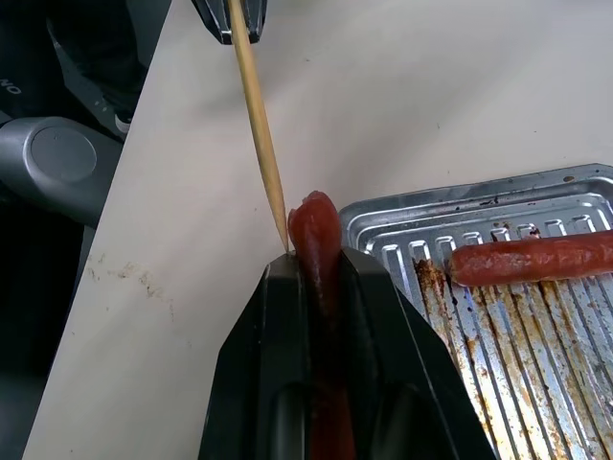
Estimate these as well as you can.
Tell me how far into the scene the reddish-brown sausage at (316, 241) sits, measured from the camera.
approximately 8.4 cm
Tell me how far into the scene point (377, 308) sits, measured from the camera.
approximately 6.7 cm
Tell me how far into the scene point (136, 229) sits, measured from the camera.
approximately 18.6 cm
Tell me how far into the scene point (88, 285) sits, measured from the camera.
approximately 17.6 cm
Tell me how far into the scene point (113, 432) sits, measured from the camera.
approximately 14.9 cm
